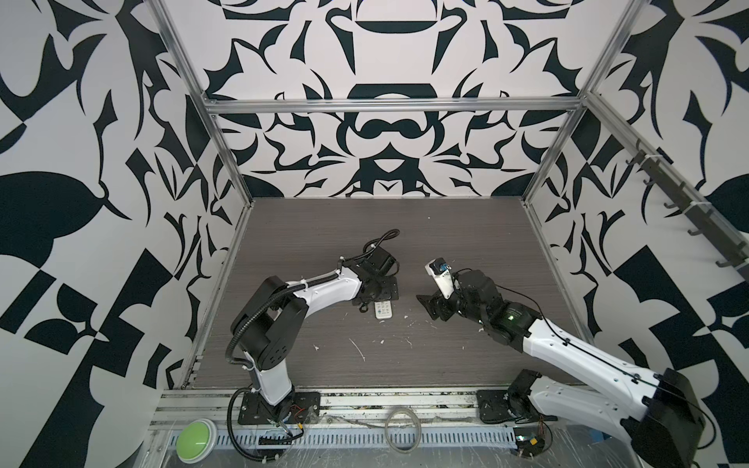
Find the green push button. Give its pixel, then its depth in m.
(197, 437), 0.709 m
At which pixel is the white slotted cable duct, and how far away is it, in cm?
(312, 440), 71.3 cm
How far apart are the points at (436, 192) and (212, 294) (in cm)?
94.0
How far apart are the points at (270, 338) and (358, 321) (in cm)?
46.2
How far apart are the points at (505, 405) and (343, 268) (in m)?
0.552
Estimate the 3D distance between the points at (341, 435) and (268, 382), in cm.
28.6
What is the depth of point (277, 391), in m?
0.615
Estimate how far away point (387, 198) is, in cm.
125.7
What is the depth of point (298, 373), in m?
0.814
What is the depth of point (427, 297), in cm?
71.5
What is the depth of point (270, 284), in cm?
50.3
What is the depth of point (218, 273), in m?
1.063
